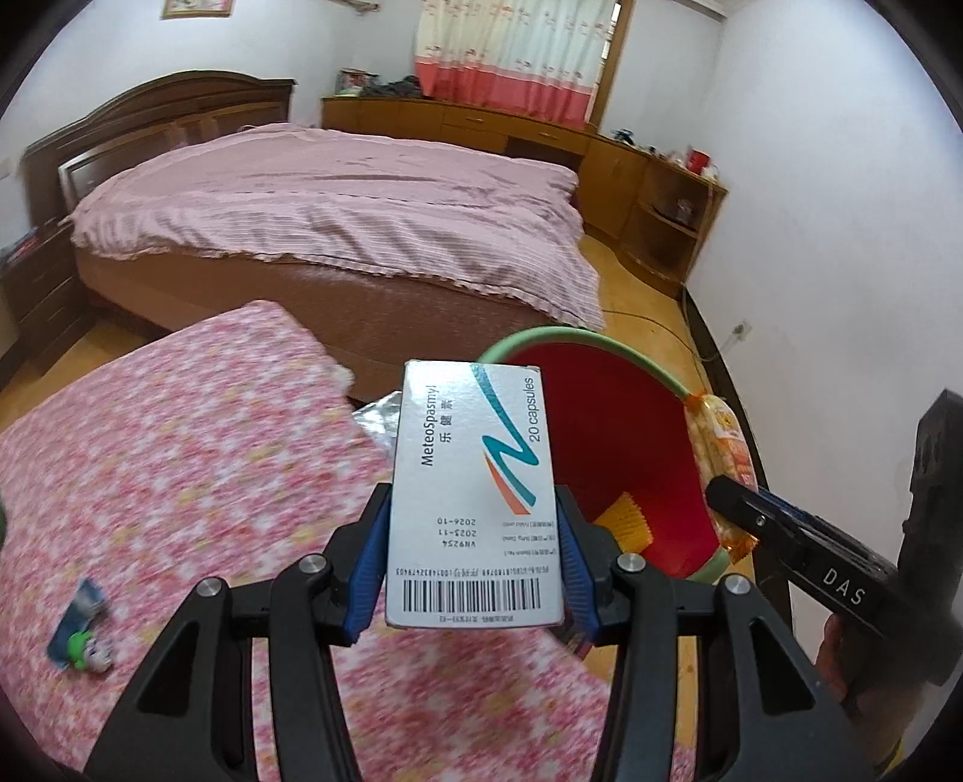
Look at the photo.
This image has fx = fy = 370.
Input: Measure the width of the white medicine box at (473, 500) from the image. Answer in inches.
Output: 1.9 inches
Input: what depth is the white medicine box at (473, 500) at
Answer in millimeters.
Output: 103 millimeters
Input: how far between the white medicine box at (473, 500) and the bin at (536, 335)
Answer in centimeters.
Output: 22.4 centimeters
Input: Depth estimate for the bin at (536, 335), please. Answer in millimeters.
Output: 305 millimeters
